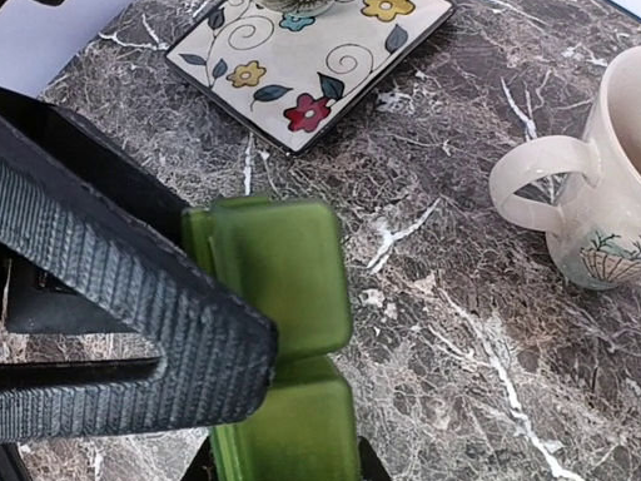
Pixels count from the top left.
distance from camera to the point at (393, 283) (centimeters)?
28.2

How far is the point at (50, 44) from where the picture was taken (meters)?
0.451

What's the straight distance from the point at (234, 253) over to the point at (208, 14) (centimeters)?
42.0

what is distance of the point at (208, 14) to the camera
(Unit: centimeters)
39.6

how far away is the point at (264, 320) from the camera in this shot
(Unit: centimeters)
5.9

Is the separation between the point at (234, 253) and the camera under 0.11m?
yes

